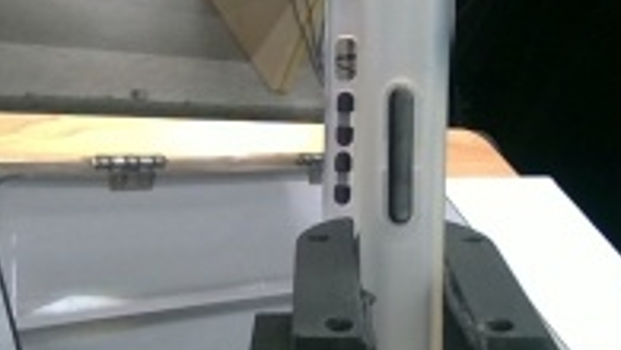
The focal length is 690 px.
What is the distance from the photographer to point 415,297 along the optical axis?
85 mm

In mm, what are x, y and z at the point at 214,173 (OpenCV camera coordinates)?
(-44, 0, 321)

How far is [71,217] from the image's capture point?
30.0cm

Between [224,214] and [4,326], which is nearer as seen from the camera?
[4,326]

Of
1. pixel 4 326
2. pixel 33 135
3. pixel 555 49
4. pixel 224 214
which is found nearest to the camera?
pixel 4 326

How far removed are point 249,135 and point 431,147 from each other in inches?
19.01

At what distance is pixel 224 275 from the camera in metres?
0.39

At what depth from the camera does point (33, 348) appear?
32.1 centimetres

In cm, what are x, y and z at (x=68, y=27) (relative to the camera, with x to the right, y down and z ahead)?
(-59.2, -35.8, 173.7)

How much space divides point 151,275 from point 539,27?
1.29 meters

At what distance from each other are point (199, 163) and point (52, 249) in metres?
0.08

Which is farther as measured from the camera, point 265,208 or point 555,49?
point 555,49

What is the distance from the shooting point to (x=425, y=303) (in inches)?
3.35

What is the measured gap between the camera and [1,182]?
0.862 feet

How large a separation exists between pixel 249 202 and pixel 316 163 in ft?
0.13

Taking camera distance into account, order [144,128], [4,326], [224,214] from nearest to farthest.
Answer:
1. [4,326]
2. [224,214]
3. [144,128]

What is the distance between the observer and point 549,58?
4.970 ft

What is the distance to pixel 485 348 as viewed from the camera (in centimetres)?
7.5

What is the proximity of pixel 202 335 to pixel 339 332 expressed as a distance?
0.30 m

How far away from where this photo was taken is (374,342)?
0.277 ft

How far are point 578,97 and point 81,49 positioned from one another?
1134 millimetres

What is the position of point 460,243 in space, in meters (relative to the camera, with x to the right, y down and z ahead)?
(0.022, 0.010, 0.100)

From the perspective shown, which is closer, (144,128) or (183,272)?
(183,272)
